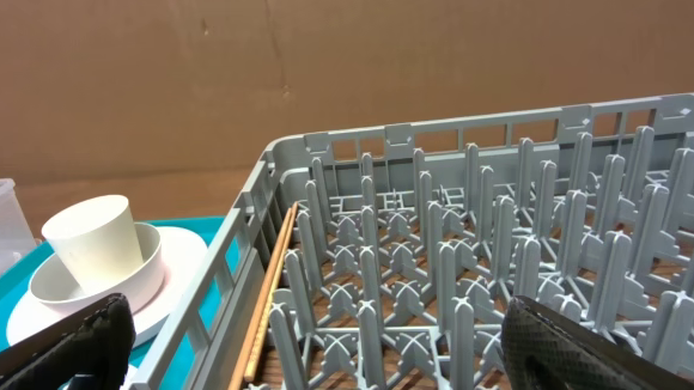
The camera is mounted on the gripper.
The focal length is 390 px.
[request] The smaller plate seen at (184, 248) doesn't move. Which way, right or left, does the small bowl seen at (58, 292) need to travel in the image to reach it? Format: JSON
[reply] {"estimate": "right"}
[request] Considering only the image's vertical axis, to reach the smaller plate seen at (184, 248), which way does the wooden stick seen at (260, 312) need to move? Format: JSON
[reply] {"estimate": "up"}
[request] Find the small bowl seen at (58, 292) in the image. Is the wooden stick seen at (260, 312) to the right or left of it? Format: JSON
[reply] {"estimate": "right"}
